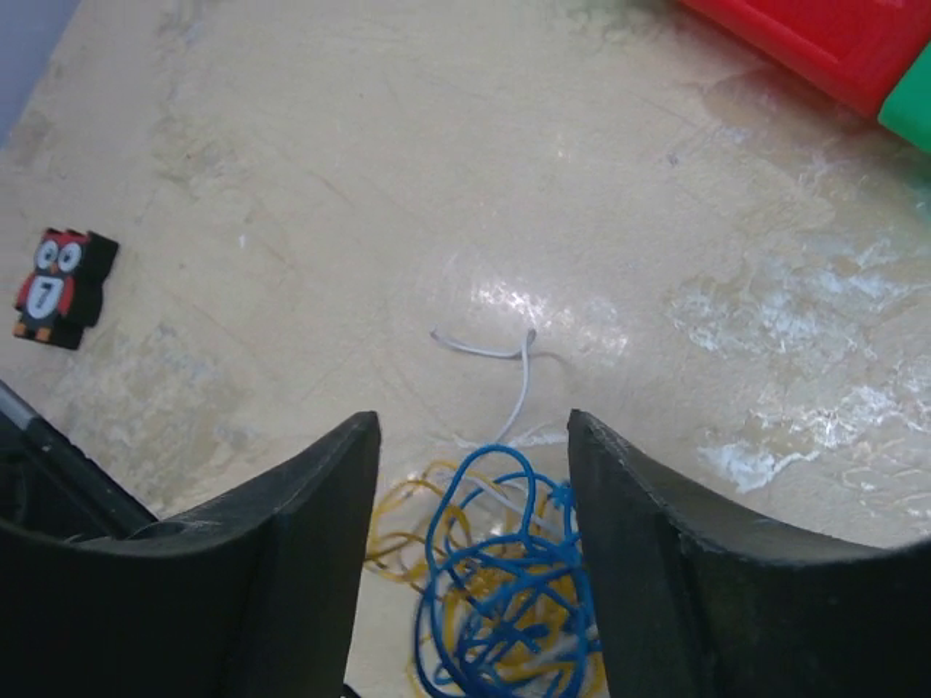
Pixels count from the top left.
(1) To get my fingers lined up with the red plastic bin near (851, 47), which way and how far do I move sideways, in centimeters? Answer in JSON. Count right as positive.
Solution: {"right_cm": 11.0}
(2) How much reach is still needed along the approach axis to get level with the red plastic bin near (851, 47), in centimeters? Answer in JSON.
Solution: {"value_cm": 9.3}
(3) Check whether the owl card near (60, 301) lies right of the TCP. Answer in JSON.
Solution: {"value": false}
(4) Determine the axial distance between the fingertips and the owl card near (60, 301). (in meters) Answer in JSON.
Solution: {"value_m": 0.148}
